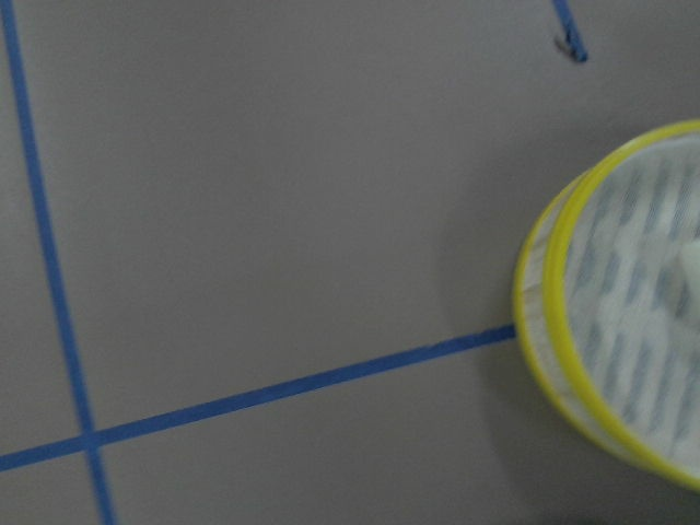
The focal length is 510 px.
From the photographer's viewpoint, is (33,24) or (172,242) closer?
(172,242)

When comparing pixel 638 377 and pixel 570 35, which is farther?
pixel 570 35

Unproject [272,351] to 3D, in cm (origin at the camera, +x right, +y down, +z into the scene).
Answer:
(-5.2, 5.8, 34.2)

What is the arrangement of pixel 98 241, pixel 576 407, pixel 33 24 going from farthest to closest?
pixel 33 24 → pixel 98 241 → pixel 576 407

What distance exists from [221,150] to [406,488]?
262 millimetres

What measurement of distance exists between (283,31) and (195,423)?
287 millimetres

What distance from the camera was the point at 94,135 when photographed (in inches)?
14.48

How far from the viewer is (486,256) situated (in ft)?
1.145

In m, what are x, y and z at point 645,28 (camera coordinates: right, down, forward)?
(0.217, -0.174, 0.373)

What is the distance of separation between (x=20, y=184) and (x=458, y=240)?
12.36 inches

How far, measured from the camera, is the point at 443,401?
0.334 meters

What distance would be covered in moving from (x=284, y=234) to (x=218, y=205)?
0.052m

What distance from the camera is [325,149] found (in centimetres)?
36.3

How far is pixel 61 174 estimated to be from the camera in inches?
14.31

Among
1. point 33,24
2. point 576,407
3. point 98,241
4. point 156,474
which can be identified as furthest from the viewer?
point 33,24

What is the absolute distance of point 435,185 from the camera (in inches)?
14.07

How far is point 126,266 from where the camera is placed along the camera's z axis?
35.3 centimetres

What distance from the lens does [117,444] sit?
334 millimetres

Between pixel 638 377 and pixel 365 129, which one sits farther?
pixel 365 129

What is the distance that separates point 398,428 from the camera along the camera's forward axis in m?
0.333

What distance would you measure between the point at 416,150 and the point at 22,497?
35.2 centimetres

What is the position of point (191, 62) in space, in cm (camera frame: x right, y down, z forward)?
(-11.7, -15.0, 37.5)

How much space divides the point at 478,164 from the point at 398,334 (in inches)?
5.20
